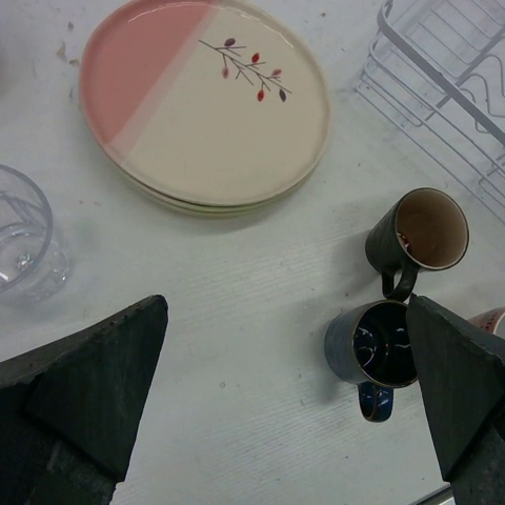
1. Should the camera swing right or left to bring the dark blue cup seen at column 367, row 344 toward the centre of the view?
right
2. If the photo is rotated 90 degrees clockwise, which ends up farther right: the dark blue cup seen at column 367, row 344 or the brown cup seen at column 421, row 234?
the brown cup
3. If the brown cup seen at column 421, row 234 slid a bit rightward in the camera's view, would the room between it and the gripper become smaller or larger?
larger
